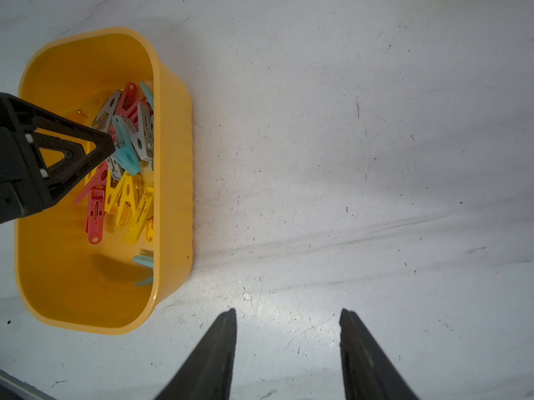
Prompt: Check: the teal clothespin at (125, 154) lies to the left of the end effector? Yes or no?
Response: yes

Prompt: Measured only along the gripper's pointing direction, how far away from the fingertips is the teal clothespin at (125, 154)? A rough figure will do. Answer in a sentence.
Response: The forward distance from the fingertips along the gripper's axis to the teal clothespin at (125, 154) is 0.17 meters.

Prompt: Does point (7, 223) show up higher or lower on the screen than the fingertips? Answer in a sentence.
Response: In the photo, point (7, 223) appears higher than the fingertips.

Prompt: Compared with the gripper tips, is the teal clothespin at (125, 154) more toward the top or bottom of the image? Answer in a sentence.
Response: The teal clothespin at (125, 154) is closer to the top edge than the gripper tips.

